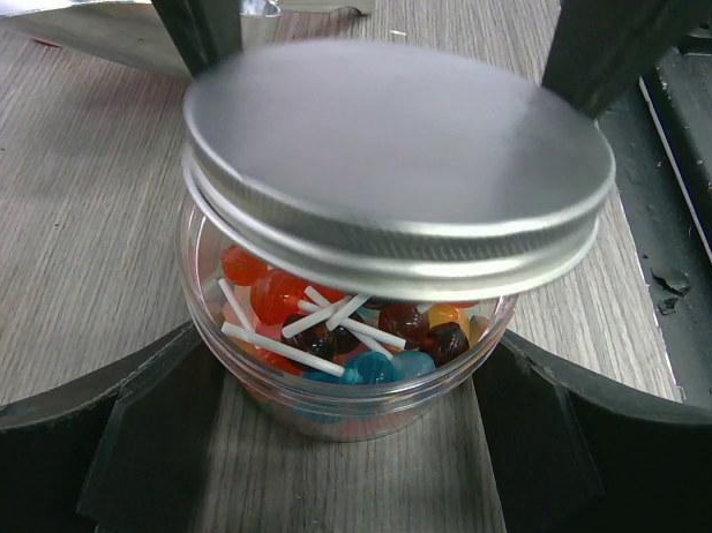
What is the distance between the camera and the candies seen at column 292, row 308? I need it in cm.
9.7
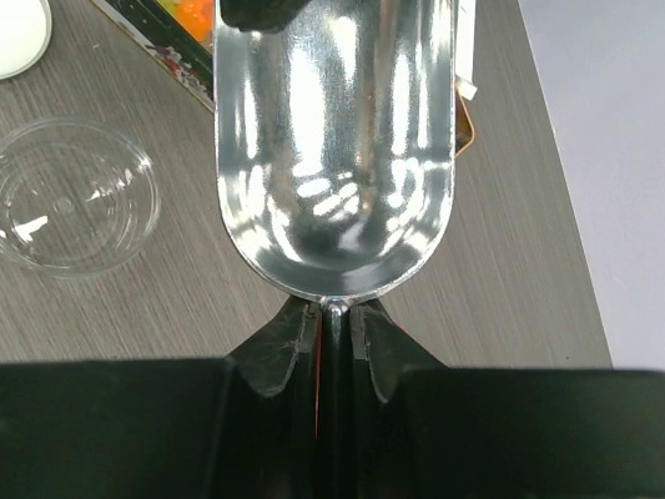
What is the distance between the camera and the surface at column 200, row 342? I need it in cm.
34.3
